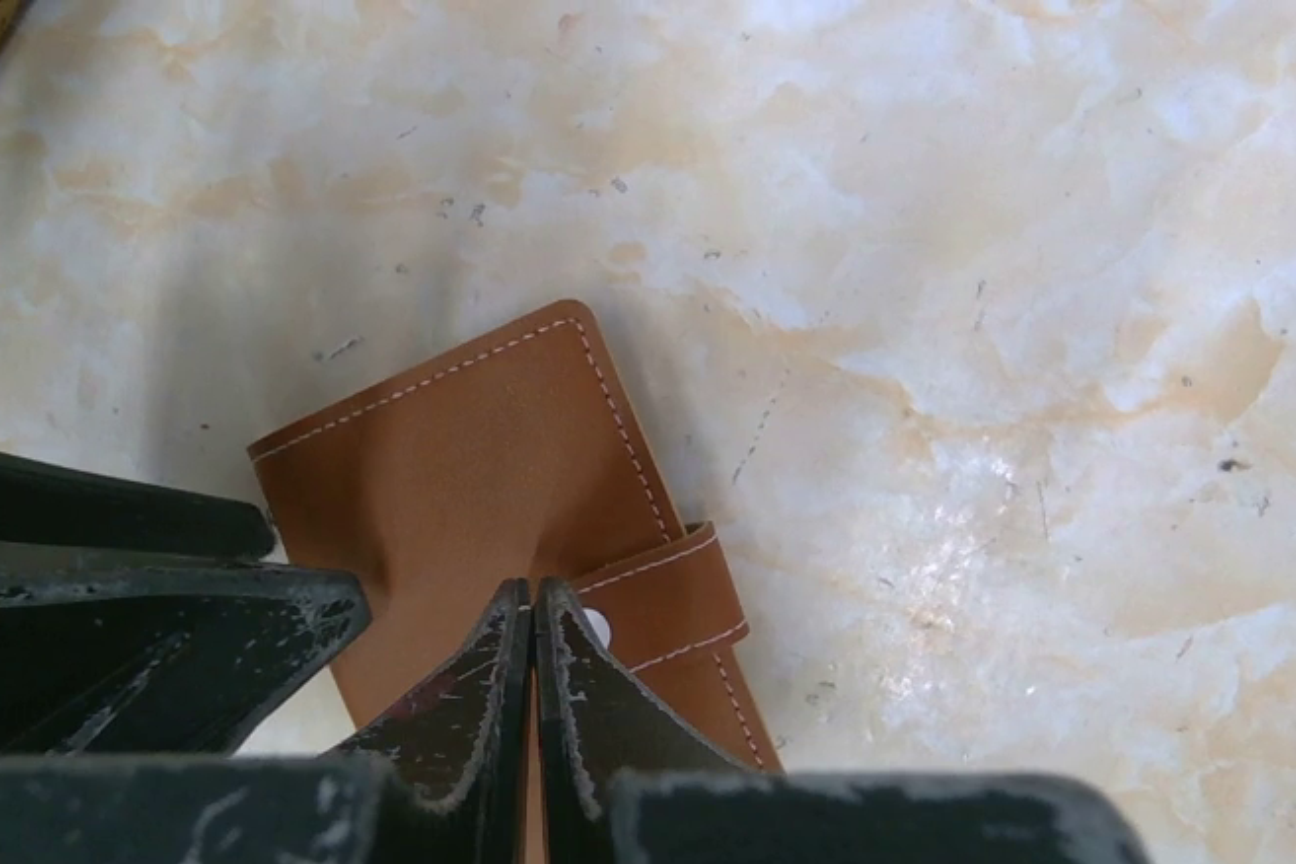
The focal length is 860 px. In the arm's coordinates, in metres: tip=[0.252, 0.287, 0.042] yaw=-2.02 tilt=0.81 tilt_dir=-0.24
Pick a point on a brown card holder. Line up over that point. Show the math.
Brown card holder: at (468, 478)
Where the gripper would land: (567, 567)
Error right in the image ~ -0.015 m
Error up in the image ~ 0.019 m
Image right, in the arm's axes = (cos(yaw), sin(yaw)) = (cos(-2.02), sin(-2.02)) = (-0.434, -0.901)
Image up, in the arm's axes = (-sin(yaw), cos(yaw)) = (0.901, -0.434)
Move = error right * image right + error up * image up = -0.015 * (-0.434, -0.901) + 0.019 * (0.901, -0.434) = (0.024, 0.005) m
Goal = tip + move = (0.252, 0.287) + (0.024, 0.005) = (0.276, 0.292) m
Distance to move = sqrt(0.024**2 + 0.005**2) = 0.025 m
Lined up before moving (within 0.02 m)? 0.025 >= 0.02, so no
